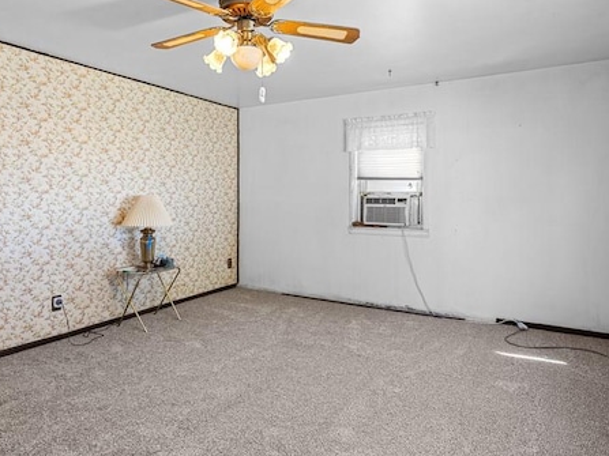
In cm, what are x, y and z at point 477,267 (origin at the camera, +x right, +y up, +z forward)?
(161, -37, 417)

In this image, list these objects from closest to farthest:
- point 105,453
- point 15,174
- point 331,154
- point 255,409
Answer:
point 105,453 → point 255,409 → point 15,174 → point 331,154

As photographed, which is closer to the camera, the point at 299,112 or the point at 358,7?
the point at 358,7

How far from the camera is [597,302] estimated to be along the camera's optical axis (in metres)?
3.74

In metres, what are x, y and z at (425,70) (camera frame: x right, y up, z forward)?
(1.06, 1.38, 3.84)

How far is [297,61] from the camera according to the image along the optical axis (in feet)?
11.7

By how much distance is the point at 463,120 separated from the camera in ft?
13.6

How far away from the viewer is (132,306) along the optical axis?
412cm

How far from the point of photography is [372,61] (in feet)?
11.8

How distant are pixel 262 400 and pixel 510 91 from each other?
3.37 metres

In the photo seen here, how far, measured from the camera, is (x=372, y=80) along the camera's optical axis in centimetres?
419

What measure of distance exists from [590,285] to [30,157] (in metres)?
4.62

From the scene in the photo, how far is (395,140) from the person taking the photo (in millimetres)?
4476

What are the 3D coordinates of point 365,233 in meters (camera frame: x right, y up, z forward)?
(0.65, -0.06, 4.70)

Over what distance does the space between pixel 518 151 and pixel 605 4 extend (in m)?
1.52

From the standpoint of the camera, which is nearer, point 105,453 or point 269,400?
point 105,453

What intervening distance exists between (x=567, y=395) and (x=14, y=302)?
3.74m

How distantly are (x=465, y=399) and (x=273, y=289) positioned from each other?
3074 mm

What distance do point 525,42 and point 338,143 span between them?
6.77ft

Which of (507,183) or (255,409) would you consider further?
(507,183)

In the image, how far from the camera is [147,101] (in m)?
4.17

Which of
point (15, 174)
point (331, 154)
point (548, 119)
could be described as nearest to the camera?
point (15, 174)

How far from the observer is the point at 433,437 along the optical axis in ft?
7.01
